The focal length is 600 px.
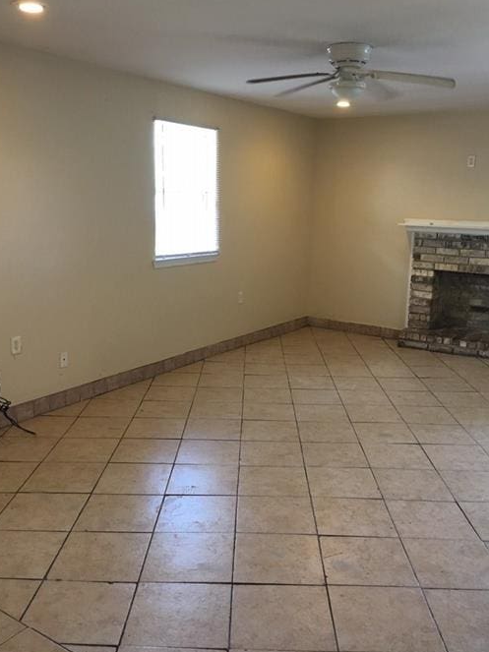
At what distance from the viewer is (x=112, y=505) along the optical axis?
2862mm

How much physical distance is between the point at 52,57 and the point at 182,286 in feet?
6.56

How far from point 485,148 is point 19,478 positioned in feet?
16.1

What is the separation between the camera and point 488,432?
3.86 meters

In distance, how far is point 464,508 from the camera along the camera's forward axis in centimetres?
289

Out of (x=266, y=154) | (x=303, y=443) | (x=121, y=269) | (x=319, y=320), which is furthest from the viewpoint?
(x=319, y=320)

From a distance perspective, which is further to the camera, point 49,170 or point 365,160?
point 365,160

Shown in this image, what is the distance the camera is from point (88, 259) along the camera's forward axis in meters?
4.15

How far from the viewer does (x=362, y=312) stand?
655cm

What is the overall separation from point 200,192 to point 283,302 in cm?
182

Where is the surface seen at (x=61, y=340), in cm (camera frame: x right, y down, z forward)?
(-123, 10, 403)

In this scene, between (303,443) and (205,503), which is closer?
(205,503)

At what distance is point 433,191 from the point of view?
593 centimetres

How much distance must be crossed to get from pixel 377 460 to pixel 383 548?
2.91ft

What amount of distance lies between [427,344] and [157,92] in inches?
134

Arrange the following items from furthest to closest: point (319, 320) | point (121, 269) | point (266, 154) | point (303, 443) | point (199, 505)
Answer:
1. point (319, 320)
2. point (266, 154)
3. point (121, 269)
4. point (303, 443)
5. point (199, 505)

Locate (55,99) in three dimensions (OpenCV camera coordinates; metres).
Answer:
(-1.18, -1.41, 3.75)

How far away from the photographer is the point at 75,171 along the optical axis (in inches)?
156

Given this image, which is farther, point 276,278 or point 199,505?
point 276,278

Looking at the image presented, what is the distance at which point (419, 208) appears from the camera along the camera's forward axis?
603 cm

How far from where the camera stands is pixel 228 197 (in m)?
5.40

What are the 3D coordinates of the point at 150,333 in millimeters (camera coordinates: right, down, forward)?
(-750, 62, 4771)

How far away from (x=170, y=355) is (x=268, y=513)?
2.42m
